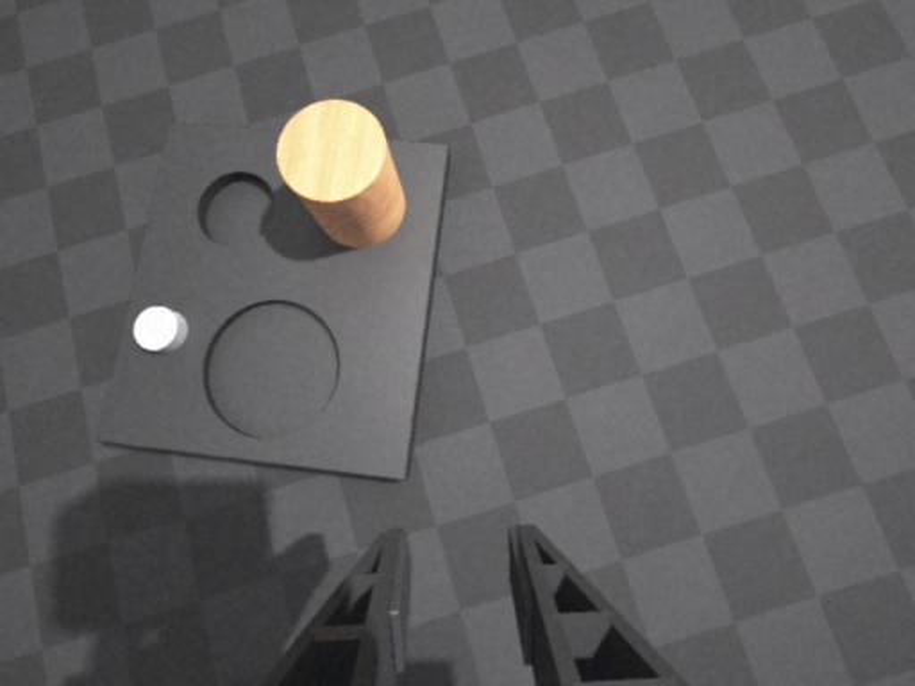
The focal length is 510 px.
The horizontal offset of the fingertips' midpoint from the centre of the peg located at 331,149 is 4 inches.
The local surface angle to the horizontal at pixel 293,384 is 0°.
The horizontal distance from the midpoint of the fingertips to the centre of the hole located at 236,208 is 5 inches.
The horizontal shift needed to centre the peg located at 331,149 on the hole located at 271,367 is 3 inches.
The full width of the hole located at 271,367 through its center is 2 inches.
